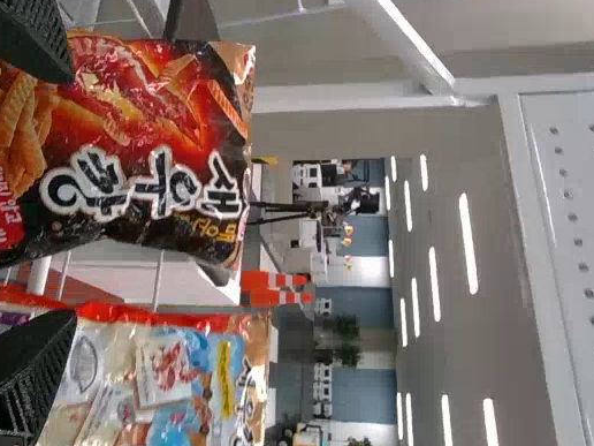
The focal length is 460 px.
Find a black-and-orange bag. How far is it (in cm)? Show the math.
Location: (124, 140)
Opposite edges: (80, 244), (89, 35)
Apparent span = √((89 - 80)² + (244 - 35)²) = 209 px
True span ≈ 11.8 cm
Depth = focal length × true span / apparent span = 460 × 11.8 / 209 = 26.0 cm
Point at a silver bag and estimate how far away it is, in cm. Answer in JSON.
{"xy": [159, 382], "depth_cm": 25.4}
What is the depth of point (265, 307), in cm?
551.7
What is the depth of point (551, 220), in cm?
28.6
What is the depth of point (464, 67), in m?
1.768
